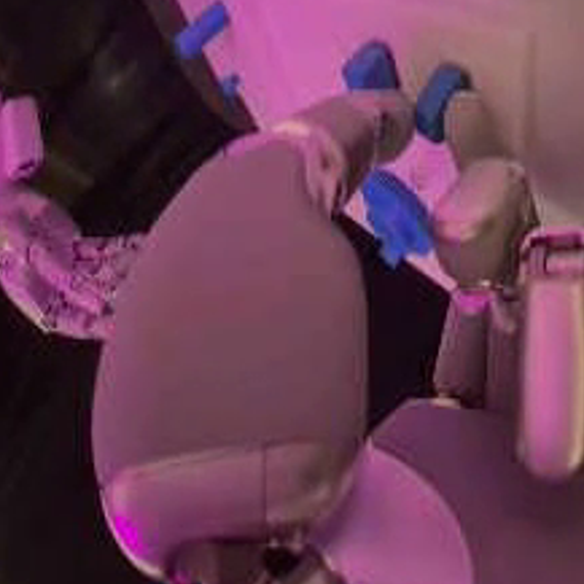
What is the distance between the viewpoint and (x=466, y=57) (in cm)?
9.3

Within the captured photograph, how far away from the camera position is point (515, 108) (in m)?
0.092

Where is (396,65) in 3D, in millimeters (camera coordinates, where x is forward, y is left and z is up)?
(122, -37, 68)

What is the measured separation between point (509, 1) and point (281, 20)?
14.1 cm

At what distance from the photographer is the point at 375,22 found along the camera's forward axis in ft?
0.385

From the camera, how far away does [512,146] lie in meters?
0.103

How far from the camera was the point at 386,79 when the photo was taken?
122 millimetres

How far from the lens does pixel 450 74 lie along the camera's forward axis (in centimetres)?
9.7

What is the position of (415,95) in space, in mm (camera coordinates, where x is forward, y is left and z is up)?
(123, -45, 59)

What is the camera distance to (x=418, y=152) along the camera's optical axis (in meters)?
0.155

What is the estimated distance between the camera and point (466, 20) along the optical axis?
0.277ft

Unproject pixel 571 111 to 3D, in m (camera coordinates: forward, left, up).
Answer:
(0.076, -0.077, 0.039)

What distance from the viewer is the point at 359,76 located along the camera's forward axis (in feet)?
0.389
